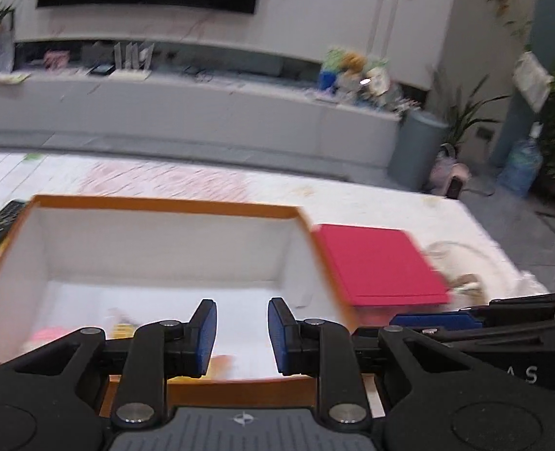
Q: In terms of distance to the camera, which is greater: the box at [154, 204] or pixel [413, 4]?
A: pixel [413, 4]
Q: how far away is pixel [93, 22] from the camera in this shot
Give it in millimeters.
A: about 1557 mm
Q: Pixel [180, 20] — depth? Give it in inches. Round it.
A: about 65 in
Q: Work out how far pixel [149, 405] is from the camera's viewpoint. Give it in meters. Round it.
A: about 0.06 m
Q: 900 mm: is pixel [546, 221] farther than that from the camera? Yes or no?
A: yes
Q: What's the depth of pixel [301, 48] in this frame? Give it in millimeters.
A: about 1825 mm
